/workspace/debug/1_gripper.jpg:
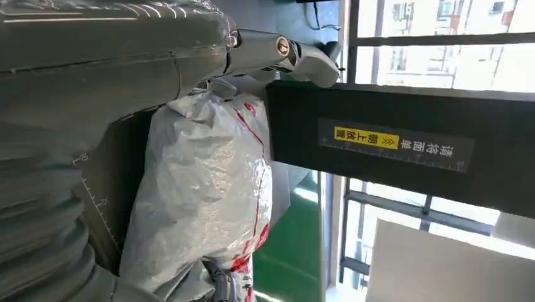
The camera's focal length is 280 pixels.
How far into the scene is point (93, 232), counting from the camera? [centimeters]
20.8
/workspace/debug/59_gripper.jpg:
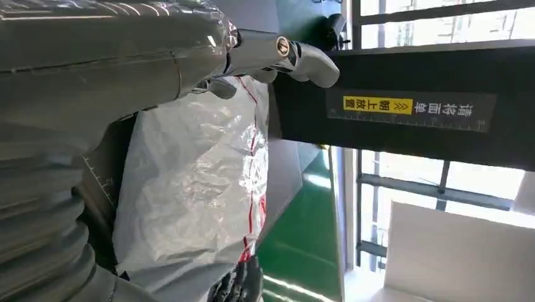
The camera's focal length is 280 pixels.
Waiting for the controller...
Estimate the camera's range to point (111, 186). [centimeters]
20.5
